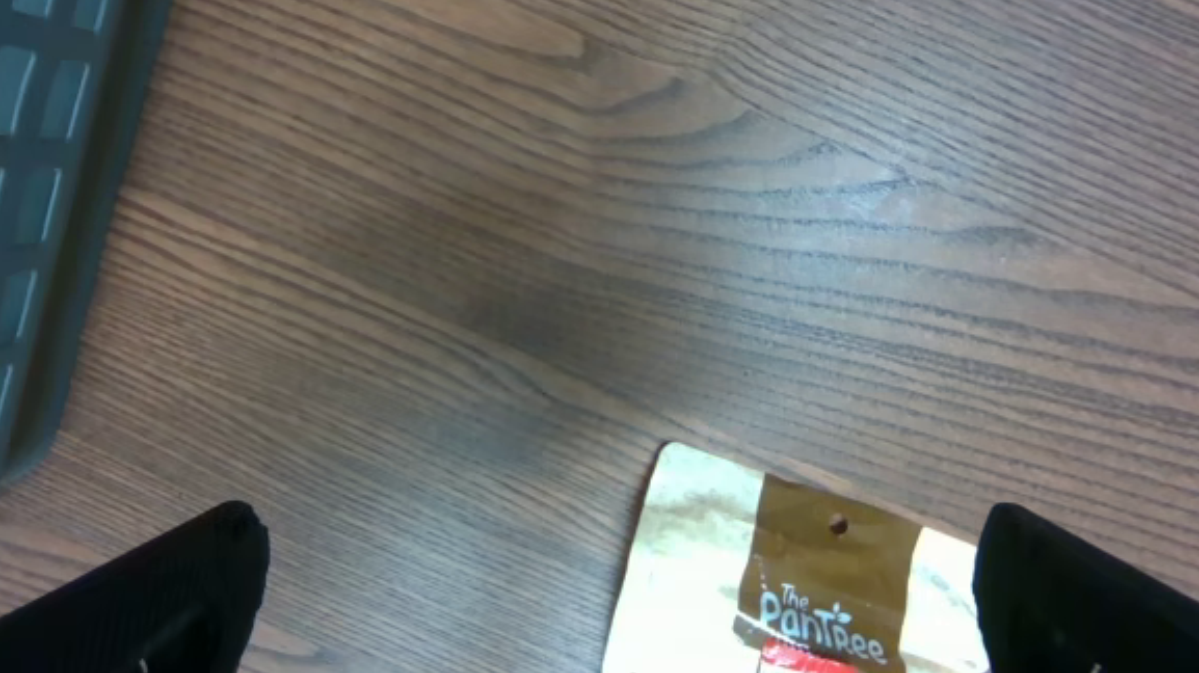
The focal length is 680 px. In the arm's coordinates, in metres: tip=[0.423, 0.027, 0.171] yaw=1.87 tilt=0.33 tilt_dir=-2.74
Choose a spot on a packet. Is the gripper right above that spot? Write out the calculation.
Packet: pixel (786, 582)
Going straight down, the gripper lands at: (625, 332)
Offset right in the image ≈ 0.070 m
Offset up in the image ≈ -0.105 m
Image right, in the arm's axes = (cos(yaw), sin(yaw)) = (cos(1.87), sin(1.87)) = (-0.295, 0.956)
Image up, in the arm's axes = (-sin(yaw), cos(yaw)) = (-0.956, -0.295)
Move = offset right × image right + offset up × image up = 0.070 × (-0.295, 0.956) + (-0.105) × (-0.956, -0.295) = (0.080, 0.098) m
New position = tip + move = (0.423, 0.027) + (0.080, 0.098) = (0.503, 0.125) m
Length of the move = √(0.080² + 0.098²) = 0.127 m
Lined up (within 0.02 m)? 0.127 ≥ 0.02, so no
